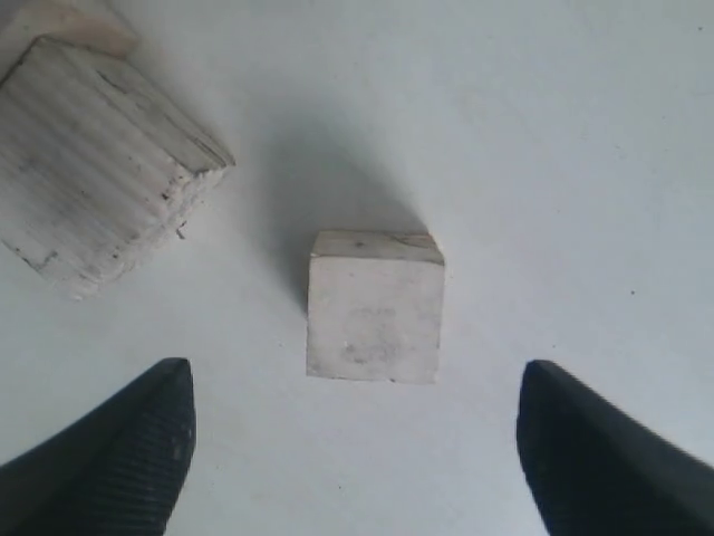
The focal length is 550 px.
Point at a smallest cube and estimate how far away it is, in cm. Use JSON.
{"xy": [375, 302], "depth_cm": 15.9}
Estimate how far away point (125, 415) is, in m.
0.091
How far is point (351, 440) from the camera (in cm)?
21.8
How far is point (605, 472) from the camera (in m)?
0.084
